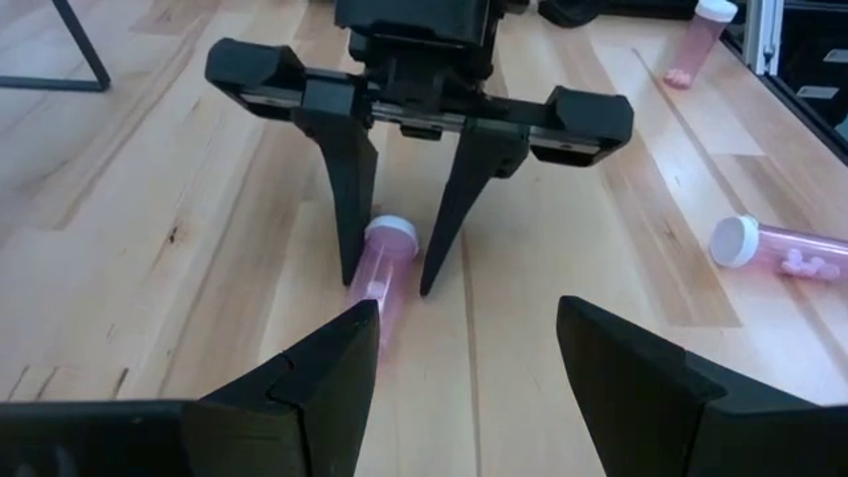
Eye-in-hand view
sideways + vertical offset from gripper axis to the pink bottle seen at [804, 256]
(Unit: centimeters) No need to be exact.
Right: 18 cm, down: 3 cm.
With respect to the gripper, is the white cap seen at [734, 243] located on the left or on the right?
Right.
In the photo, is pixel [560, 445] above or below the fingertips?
Below.
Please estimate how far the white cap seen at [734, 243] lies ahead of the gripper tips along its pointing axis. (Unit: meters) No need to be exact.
0.11 m.
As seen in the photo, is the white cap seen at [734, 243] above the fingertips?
Yes.
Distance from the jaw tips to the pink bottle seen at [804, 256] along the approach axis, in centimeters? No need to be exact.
11 cm.
